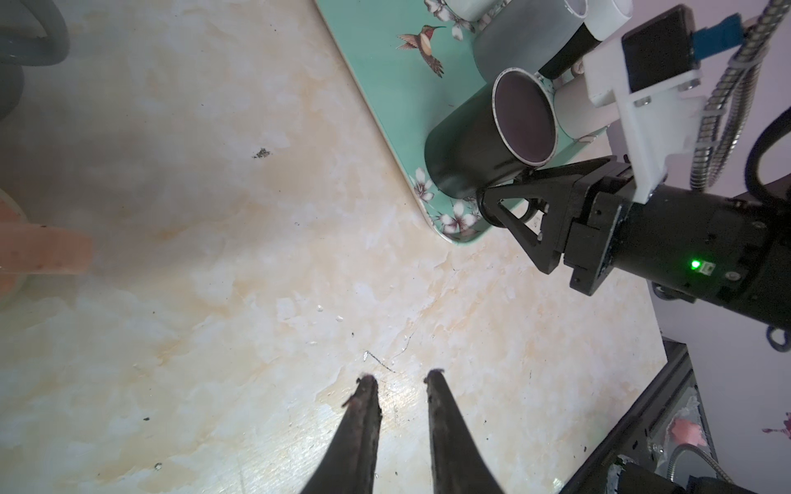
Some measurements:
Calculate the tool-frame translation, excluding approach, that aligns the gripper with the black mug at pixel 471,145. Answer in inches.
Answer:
Right: 2.6 inches / up: 1.8 inches
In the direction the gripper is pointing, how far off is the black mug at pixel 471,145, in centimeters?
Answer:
18.5 centimeters
